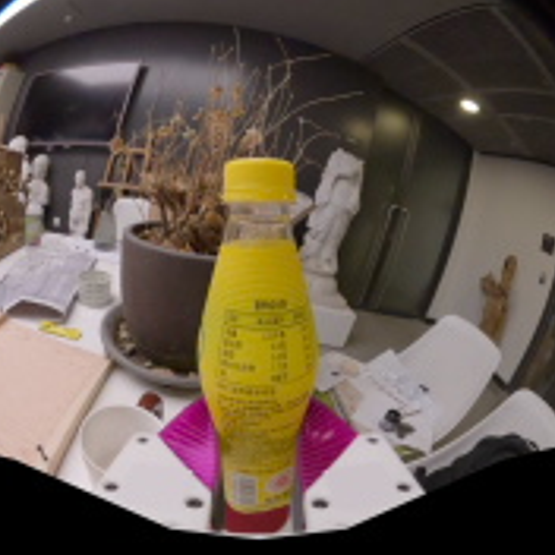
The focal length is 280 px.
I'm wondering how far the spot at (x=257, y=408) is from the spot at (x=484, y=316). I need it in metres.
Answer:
The spot at (x=484, y=316) and the spot at (x=257, y=408) are 3.30 metres apart.
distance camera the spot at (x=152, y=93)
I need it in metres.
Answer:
Seen from the camera, the spot at (x=152, y=93) lies at a depth of 1.91 metres.
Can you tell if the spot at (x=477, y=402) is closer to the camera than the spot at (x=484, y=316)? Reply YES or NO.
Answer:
YES
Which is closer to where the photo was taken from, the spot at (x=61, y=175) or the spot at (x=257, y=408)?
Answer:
For the spot at (x=61, y=175) versus the spot at (x=257, y=408), closer to the camera is the spot at (x=257, y=408).
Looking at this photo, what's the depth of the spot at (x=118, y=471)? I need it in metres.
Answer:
The distance between the lens and the spot at (x=118, y=471) is 0.06 metres.
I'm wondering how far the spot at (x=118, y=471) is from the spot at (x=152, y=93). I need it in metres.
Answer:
Going straight from the spot at (x=152, y=93) to the spot at (x=118, y=471) covers 2.78 metres.
